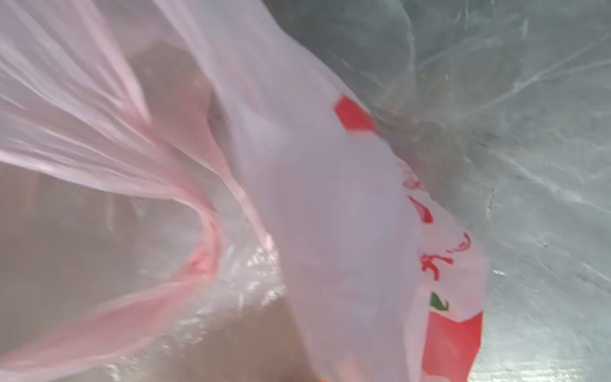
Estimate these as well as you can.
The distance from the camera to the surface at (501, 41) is 23.2 centimeters.
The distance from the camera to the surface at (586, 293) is 21.3 centimeters.
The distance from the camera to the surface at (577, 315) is 21.5 centimeters.
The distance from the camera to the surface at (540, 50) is 22.3 centimeters.
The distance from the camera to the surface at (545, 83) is 22.2 centimeters.
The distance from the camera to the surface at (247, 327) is 30.7 centimeters.
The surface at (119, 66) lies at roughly 13.5 centimeters from the camera.
